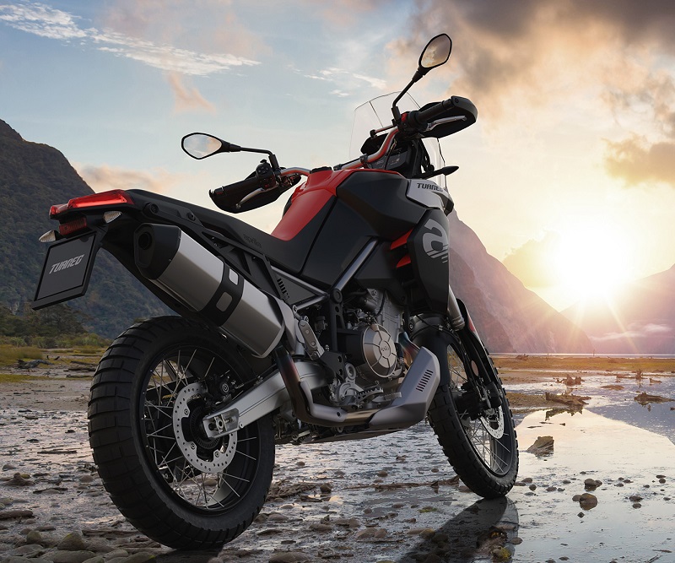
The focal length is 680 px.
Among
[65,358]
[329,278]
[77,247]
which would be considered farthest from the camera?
[65,358]

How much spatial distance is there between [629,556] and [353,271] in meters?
2.20

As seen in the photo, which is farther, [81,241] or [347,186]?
[347,186]

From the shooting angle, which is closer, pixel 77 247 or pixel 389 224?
pixel 77 247

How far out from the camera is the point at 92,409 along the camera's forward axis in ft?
10.1

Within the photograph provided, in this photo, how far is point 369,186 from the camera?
4621 millimetres

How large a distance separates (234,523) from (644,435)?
5.70 m

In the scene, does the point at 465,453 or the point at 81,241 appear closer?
the point at 81,241

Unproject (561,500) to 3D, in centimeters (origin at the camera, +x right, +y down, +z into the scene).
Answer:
(144, 141, 440)

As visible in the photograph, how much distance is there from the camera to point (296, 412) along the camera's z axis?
3.68m

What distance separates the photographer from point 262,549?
3389 millimetres

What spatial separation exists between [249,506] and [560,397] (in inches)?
403

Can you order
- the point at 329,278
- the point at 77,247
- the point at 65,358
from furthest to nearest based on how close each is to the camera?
the point at 65,358 → the point at 329,278 → the point at 77,247

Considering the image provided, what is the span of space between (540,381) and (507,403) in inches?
694

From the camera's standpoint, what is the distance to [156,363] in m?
3.25

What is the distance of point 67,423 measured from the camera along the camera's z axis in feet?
28.8

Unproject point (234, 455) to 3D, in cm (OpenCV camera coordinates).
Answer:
(-53, 90, 354)

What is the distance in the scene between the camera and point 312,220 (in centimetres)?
442

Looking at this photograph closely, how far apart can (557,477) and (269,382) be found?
2749 mm

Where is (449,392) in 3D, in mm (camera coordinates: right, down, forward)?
(805, 795, 4914)

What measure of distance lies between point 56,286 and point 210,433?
983 millimetres

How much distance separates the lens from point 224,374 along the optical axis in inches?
140

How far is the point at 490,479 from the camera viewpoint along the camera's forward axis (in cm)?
475
